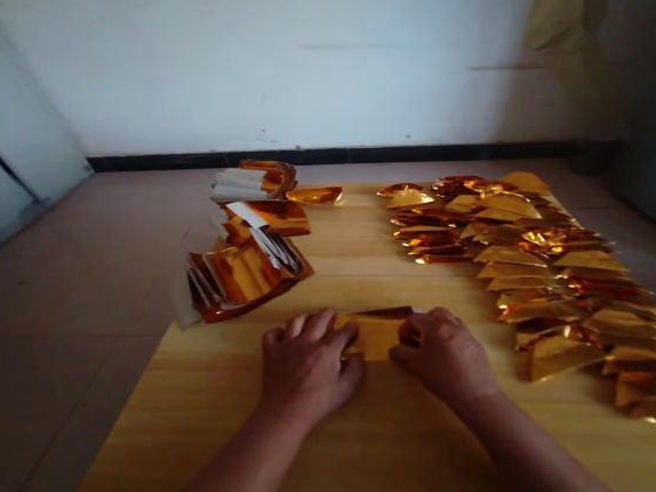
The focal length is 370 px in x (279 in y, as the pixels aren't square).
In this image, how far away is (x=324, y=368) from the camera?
0.42 metres

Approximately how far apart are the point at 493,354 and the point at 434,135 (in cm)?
141.9

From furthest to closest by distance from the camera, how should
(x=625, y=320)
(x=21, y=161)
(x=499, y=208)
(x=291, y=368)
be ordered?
1. (x=21, y=161)
2. (x=499, y=208)
3. (x=625, y=320)
4. (x=291, y=368)

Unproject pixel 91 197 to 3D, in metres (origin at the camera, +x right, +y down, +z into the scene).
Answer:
(-1.178, -0.328, 1.852)

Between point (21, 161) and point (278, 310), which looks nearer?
point (278, 310)

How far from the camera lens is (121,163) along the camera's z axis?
184.9cm

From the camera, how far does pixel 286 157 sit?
1777 millimetres

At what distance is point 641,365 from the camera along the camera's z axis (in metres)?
0.43

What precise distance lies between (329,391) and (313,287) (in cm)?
17.3

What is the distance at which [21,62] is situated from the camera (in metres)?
1.27

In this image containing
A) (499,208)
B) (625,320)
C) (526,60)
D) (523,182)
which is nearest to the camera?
(625,320)

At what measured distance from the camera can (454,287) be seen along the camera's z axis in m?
0.52

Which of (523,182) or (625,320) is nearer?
(625,320)

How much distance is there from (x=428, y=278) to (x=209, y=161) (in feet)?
5.64

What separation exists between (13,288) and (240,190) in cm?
132.7

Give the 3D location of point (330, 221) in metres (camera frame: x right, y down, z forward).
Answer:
(0.006, -0.060, 0.657)

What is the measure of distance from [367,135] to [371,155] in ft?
0.84

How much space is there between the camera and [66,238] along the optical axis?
1.65m

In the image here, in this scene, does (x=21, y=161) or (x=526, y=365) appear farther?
(x=21, y=161)

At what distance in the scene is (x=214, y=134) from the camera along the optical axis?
1.59 meters

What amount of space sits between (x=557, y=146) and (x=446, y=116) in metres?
0.60

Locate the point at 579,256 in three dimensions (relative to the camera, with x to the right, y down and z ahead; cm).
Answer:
(35.1, 1.7, 52.2)

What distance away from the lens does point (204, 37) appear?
1.22 meters
